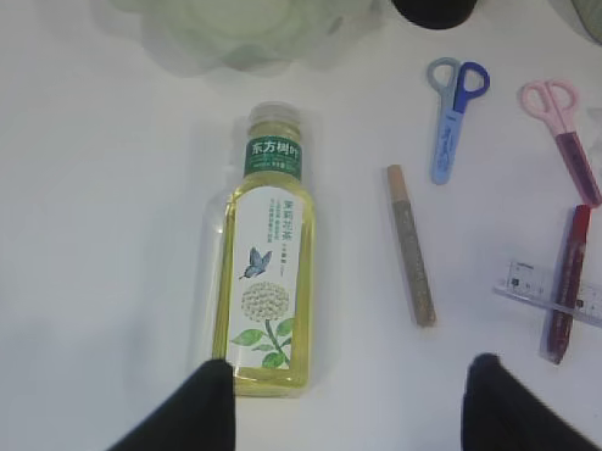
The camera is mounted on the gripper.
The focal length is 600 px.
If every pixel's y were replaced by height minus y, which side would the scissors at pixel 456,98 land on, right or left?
right
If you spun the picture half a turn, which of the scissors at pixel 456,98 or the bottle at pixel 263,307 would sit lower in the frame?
the scissors
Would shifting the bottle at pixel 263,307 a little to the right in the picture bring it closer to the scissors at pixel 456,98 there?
yes
